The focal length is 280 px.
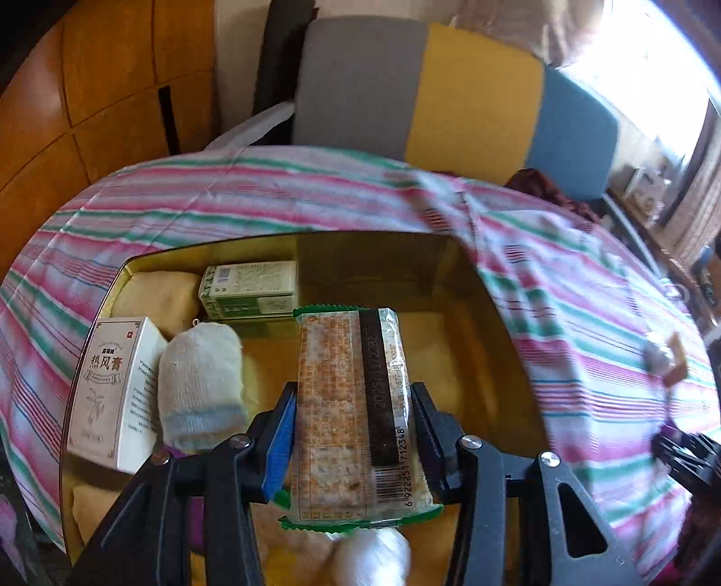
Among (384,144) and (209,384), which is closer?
(209,384)

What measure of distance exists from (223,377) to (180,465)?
0.262 ft

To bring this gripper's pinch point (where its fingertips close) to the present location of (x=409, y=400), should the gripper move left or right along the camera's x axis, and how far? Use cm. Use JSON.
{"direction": "right", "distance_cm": 2.1}

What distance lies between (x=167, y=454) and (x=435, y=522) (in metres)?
0.151

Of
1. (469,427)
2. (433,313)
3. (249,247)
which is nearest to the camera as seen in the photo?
(469,427)

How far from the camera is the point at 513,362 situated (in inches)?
5.69

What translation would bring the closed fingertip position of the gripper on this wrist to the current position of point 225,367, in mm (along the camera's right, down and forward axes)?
(-74, -5, 14)

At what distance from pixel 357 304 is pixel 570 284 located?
271 mm

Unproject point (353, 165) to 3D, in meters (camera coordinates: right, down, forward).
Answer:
(-0.002, -0.210, 0.348)

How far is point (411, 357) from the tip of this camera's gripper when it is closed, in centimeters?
7.7

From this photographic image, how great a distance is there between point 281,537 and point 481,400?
0.518 feet

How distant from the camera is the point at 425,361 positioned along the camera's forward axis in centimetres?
19.5

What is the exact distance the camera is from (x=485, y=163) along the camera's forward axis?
70.0 centimetres

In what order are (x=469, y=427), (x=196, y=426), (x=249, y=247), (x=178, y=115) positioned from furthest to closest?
(x=178, y=115), (x=249, y=247), (x=469, y=427), (x=196, y=426)

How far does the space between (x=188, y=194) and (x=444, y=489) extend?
0.414 meters

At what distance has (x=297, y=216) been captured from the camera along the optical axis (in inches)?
11.05

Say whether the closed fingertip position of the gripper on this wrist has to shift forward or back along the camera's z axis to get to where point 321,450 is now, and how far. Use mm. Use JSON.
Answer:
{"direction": "back", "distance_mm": 41}

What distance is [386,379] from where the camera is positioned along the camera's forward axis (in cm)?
10.7

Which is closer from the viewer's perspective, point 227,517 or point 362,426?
point 227,517

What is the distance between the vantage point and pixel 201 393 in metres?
0.127

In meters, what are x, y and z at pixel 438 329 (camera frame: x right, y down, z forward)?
(0.066, 0.011, 0.211)

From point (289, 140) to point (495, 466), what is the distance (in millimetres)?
976

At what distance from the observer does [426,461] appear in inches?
3.12

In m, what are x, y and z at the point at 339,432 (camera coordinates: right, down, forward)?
(-0.005, 0.043, 0.094)

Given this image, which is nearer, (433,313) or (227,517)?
(227,517)

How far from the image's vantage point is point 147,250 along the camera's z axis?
0.242 m

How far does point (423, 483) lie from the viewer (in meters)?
0.082
